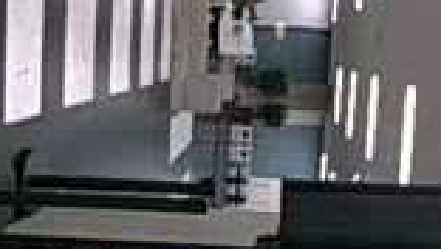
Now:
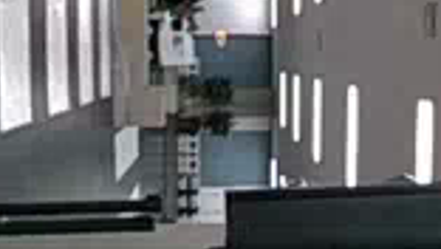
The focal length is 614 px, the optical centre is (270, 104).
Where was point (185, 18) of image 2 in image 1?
[246, 8]
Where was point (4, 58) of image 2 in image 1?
[71, 35]
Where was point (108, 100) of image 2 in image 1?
[166, 84]
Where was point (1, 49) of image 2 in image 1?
[69, 26]
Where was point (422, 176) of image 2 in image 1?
out of view
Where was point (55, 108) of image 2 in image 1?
[115, 88]
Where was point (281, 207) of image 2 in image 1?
[337, 200]
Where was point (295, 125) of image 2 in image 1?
[349, 122]
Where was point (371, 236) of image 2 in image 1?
[428, 236]
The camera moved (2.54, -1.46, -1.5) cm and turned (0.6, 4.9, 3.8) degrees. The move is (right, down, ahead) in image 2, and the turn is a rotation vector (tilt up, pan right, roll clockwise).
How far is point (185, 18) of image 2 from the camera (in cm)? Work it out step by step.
Same point in image 1: (246, 8)
Lens distortion: small
Corrected for the turn = (246, 8) rotated by (-0.6, -4.9, -3.8) degrees = (187, 17)
Disparity in x = 187 - 185 = 2 px, too small to triangulate
Depth ≈ 714.8 cm
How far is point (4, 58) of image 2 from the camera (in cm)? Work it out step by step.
Same point in image 1: (71, 35)
Lens distortion: small
Corrected for the turn = (71, 35) rotated by (-0.6, -4.9, -3.8) degrees = (7, 55)
Disparity in x = 7 - 4 = 3 px, too small to triangulate
Depth ≈ 299.1 cm
